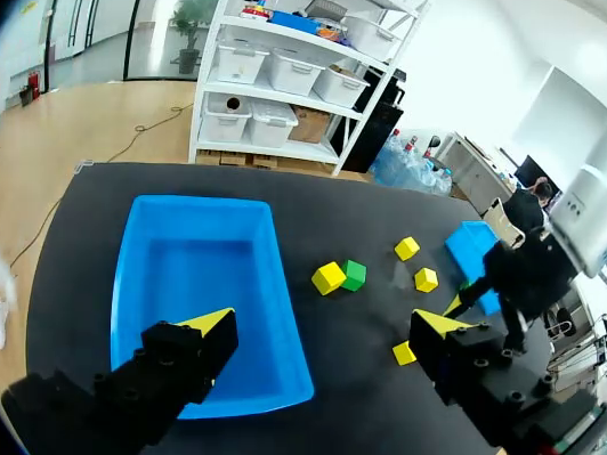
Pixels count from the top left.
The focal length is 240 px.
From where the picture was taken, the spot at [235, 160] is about 61 inches away.
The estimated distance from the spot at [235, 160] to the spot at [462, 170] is 107 inches.
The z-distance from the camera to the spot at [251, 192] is 16 inches.
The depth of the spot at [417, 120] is 85 inches.
